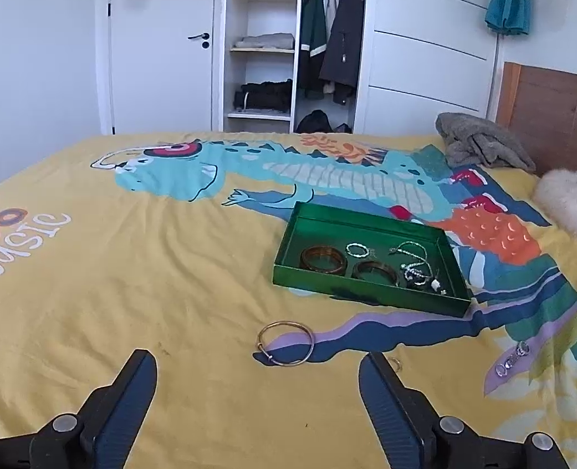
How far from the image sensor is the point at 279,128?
191.1 centimetres

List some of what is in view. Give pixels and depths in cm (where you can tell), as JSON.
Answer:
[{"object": "small silver ring bracelet", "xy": [357, 249]}, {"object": "grey garment", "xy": [480, 147], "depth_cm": 91.1}, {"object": "silver watch bracelet", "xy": [512, 358]}, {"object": "open wardrobe", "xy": [295, 30]}, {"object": "green tray", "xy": [367, 292], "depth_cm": 46.6}, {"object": "thin metal bangle", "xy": [286, 343]}]

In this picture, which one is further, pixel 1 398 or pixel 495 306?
pixel 495 306

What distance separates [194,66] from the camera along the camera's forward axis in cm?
209.9

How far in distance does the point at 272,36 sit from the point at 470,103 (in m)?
1.154

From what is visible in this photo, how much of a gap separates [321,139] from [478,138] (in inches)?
23.02

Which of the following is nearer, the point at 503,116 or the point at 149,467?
the point at 149,467

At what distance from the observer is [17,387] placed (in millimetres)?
257

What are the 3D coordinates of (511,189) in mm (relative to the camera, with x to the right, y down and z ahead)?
(604, -132, 774)

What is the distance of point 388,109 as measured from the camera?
5.348 feet

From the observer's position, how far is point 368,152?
1.166 meters

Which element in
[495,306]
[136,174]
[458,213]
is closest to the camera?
[495,306]

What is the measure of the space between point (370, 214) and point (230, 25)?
149.6cm

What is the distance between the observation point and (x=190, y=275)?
48.5 cm

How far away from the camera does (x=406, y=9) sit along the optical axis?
4.465 ft

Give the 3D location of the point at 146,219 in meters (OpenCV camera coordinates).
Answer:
(-0.268, -0.032, 0.610)

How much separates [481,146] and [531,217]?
1.222ft

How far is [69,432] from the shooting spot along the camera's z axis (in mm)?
58
